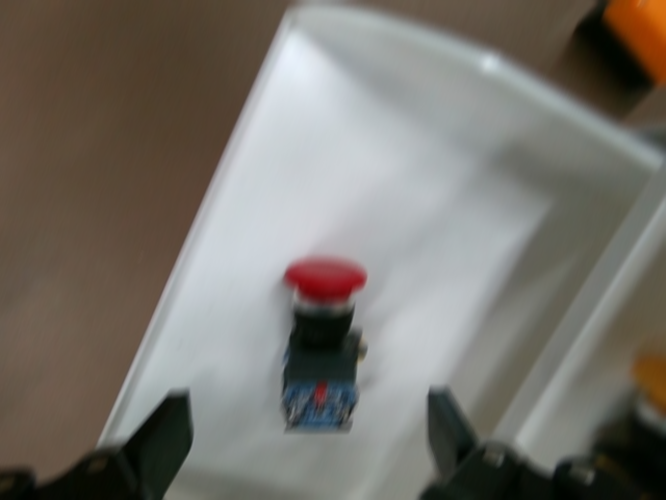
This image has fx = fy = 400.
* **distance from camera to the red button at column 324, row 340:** 8.3 inches.
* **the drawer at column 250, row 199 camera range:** 8.0 inches.
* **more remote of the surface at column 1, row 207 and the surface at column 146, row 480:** The surface at column 1, row 207.
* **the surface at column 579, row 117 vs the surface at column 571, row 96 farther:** The surface at column 571, row 96.
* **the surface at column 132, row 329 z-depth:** 14.3 inches.
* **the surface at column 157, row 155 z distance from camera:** 13.1 inches.
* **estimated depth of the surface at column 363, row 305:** 9.2 inches.
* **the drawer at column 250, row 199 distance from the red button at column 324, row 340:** 3.2 inches.
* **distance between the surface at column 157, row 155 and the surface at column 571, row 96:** 14.0 inches.
